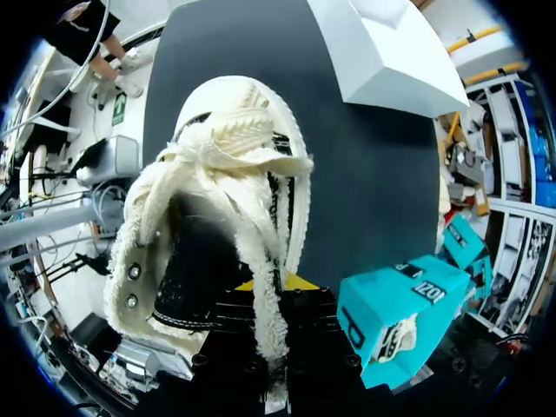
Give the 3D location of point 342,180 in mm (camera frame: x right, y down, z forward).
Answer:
(114, -46, 311)

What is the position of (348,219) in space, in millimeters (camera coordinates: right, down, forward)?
(129, 24, 320)

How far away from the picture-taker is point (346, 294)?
318 mm

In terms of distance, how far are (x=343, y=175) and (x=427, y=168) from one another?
25.1cm

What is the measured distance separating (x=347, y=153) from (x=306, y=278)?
243 mm

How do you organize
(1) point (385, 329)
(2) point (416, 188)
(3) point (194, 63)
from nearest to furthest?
(1) point (385, 329) < (3) point (194, 63) < (2) point (416, 188)

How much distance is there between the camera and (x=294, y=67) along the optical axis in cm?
27.8

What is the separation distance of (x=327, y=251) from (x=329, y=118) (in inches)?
9.53

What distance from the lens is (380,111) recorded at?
0.304 metres

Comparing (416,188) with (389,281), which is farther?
(416,188)

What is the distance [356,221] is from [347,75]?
0.897ft

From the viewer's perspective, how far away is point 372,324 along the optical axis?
214 millimetres

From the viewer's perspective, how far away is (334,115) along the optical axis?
29.7 cm

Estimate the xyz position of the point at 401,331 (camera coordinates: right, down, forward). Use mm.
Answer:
(189, 192, 184)

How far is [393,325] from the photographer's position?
182mm

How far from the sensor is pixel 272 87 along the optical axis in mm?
280

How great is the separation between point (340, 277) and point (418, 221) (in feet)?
0.762

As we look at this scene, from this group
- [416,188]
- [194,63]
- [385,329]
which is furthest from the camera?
[416,188]

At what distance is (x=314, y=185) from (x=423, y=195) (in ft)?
0.938

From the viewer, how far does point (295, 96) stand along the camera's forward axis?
0.286m

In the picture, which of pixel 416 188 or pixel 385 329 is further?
pixel 416 188

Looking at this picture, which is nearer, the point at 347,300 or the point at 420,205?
the point at 347,300

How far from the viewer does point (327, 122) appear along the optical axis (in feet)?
0.975
